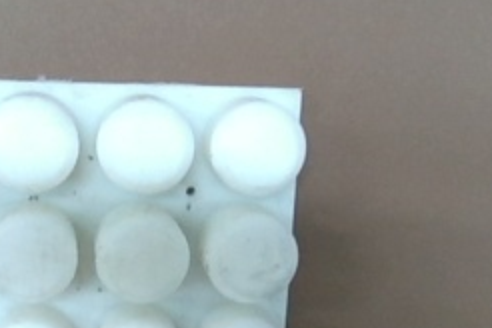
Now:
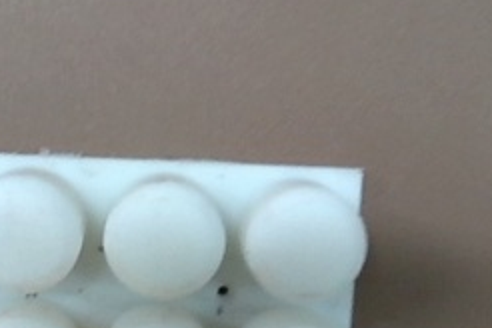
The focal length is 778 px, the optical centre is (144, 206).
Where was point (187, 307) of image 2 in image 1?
[163, 204]
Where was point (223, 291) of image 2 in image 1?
[191, 190]
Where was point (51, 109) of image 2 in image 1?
[46, 45]
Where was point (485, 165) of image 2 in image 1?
[396, 84]
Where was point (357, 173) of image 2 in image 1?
[297, 91]
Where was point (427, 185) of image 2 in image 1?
[351, 101]
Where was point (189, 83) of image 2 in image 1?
[159, 22]
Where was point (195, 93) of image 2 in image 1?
[164, 30]
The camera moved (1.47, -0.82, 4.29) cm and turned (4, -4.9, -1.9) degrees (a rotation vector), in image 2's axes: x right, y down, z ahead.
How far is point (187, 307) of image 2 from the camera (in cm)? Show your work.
In image 1: (163, 204)
Lens distortion: small
Without the rotation = (163, 204) rotated by (-4, 4.9, 1.9) degrees = (229, 260)
Disparity in y = 260 - 307 = -47 px
Pixels from centre = 260 - 206 = 54 px
Depth = (focal length * move down - pixels from centre * move ahead) / disparity = (778 * (-0.82) - 54 * 4.29) / (-47) = (-637.96 - 231.66) / (-47) = -869.62 / (-47) = 18.5 cm
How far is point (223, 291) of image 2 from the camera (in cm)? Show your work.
In image 1: (191, 190)
Lens distortion: small
Without the rotation = (191, 190) rotated by (-4, 4.9, 1.9) degrees = (258, 247)
Disparity in y = 247 - 291 = -44 px
Pixels from centre = 247 - 206 = 41 px
Depth = (focal length * move down - pixels from centre * move ahead) / disparity = (778 * (-0.82) - 41 * 4.29) / (-44) = (-637.96 - 175.89) / (-44) = -813.85 / (-44) = 18.5 cm
